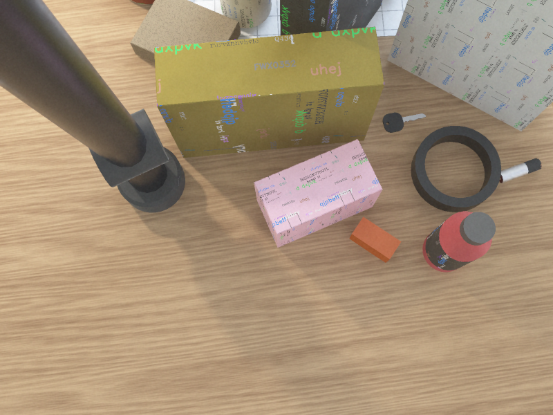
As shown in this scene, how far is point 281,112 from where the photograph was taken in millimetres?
608

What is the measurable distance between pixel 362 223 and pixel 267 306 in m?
0.141

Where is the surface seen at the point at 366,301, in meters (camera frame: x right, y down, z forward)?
(0.101, 0.106, 0.669)

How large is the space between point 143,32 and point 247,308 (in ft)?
1.162

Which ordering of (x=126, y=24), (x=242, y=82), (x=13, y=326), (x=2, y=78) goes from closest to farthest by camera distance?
(x=2, y=78), (x=242, y=82), (x=13, y=326), (x=126, y=24)

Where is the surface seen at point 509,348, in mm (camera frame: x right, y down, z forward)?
(257, 155, 655)

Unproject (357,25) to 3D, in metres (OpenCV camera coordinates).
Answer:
(0.095, -0.214, 0.699)

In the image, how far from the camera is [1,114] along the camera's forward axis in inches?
28.77

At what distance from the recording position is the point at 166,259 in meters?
0.684

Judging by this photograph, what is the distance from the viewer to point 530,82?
0.622 meters

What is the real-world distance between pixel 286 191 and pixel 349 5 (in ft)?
0.660

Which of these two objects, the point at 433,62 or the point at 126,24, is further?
the point at 126,24

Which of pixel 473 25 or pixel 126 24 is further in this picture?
pixel 126 24

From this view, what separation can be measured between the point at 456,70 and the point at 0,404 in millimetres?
628

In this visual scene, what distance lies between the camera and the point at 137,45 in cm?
71.7

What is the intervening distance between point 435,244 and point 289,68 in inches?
9.37

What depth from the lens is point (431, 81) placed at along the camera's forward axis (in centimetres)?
72.4

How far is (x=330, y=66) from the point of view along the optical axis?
0.573 meters

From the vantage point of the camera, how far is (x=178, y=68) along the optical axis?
57.4 cm

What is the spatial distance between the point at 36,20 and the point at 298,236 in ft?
1.487

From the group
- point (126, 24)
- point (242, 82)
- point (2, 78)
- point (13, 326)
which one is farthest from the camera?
point (126, 24)

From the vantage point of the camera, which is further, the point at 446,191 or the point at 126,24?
the point at 126,24

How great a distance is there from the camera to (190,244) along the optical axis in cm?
68.8
